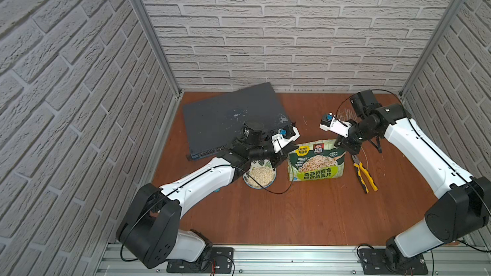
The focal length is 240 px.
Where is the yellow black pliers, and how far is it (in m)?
(359, 166), 0.954 m
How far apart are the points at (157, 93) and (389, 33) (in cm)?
106.1
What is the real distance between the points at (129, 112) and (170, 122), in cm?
27.3
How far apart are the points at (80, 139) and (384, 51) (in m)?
1.168
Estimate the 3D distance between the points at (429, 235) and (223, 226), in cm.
61.5
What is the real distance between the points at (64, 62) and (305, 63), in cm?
86.6
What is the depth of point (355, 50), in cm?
108.7
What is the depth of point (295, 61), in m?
1.133
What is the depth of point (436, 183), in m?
0.468
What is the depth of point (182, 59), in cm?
112.3
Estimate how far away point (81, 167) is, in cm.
66.4
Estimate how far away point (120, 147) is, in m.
0.830
